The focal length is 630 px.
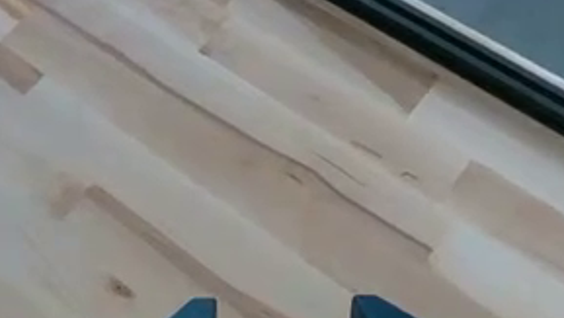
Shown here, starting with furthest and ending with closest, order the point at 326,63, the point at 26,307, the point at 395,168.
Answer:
the point at 326,63
the point at 395,168
the point at 26,307

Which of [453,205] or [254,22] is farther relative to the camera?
[254,22]

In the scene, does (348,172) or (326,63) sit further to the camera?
(326,63)

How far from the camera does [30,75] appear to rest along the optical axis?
498 mm

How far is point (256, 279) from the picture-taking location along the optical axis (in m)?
0.423

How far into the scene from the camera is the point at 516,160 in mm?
460

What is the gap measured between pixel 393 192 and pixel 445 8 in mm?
1232

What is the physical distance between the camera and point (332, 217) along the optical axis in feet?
1.452

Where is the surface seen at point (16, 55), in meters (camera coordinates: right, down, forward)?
(-0.214, -0.083, 0.507)

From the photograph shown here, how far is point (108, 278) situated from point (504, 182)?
0.927 ft

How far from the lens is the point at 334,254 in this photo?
43.1 cm

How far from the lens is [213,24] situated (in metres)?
0.516

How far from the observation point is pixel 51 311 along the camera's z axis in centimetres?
41.3

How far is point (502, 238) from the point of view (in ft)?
1.426

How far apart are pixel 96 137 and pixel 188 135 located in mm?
69

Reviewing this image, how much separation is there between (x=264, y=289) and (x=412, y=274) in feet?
0.326

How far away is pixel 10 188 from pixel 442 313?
1.039 ft

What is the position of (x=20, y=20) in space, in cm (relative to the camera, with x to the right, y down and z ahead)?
(-21.6, -11.4, 52.2)

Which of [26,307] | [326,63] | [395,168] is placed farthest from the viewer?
[326,63]

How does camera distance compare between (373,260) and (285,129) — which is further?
(285,129)

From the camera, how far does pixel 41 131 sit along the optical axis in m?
0.476

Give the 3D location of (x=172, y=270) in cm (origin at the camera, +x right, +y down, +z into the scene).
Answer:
(-7.5, 7.6, 42.6)

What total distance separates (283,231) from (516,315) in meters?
0.161
